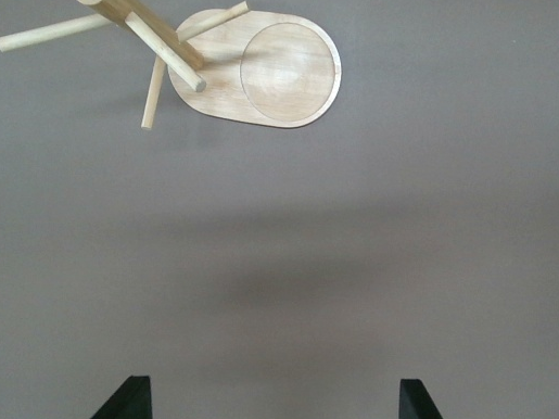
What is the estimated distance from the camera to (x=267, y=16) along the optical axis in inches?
20.55

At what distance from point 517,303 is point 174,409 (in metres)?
0.542

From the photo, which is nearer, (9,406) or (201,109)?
(201,109)

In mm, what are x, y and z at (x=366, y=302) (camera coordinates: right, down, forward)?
(126, 135, 599)

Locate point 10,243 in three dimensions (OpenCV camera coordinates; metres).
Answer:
(-0.368, 0.047, 0.593)

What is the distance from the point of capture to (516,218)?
1.869ft

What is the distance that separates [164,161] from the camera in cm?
56.7

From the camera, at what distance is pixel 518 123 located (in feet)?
1.787

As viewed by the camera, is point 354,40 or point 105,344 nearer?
point 354,40

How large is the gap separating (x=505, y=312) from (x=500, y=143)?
248mm

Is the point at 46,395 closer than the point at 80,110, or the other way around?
the point at 80,110

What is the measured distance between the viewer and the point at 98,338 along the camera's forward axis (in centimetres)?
61.9

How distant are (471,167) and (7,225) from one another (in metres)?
0.635

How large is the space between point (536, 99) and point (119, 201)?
22.46 inches

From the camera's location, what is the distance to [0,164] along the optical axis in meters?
0.572

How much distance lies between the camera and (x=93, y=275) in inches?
23.62

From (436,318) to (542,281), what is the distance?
162 mm

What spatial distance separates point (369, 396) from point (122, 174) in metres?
0.486

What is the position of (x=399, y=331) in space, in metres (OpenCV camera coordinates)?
(0.179, 0.181, 0.607)

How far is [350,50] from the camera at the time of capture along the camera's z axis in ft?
1.752

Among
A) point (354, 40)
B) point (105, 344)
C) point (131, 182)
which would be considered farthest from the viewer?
point (105, 344)

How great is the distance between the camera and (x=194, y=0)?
528 millimetres

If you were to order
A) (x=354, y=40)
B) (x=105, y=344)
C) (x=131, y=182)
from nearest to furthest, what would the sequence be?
(x=354, y=40) < (x=131, y=182) < (x=105, y=344)
